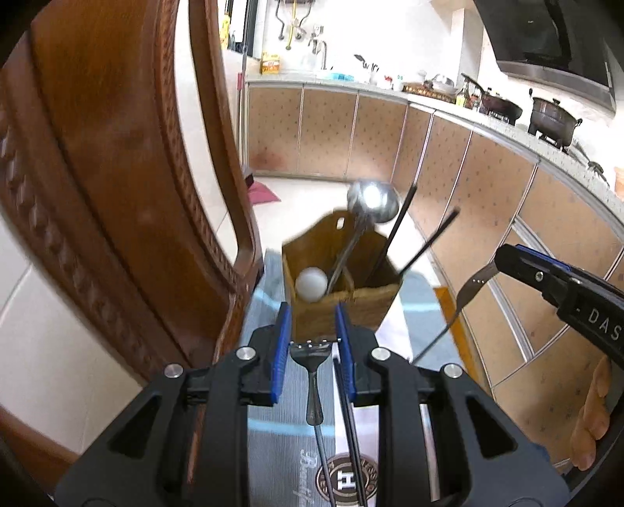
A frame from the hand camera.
(1) Quick one: depth of the cupboards at pixel (x=487, y=203) (inches)? Leave out the unit.
Solution: 29.0
(2) depth check: the big chair at pixel (x=116, y=187) beyond the cloth at pixel (x=281, y=440)?
Solution: No
(3) What is the true 3D distance from the spot at pixel (x=149, y=82) to the big chair at pixel (x=116, y=187) (inches)? Leave out the unit.
Solution: 3.7
(4) How far back from the lens is the ladle at pixel (x=372, y=197) (inches)? Leave out the unit.
Solution: 10.8
(5) How far apart are the round spoon at pixel (x=311, y=283) and the spot at pixel (x=445, y=92) in real space, point to point (inches)? Leave out the unit.
Solution: 66.8
(6) How far does the camera sit from the round spoon at pixel (x=311, y=283) (inches)? Leave out the unit.
Solution: 9.7
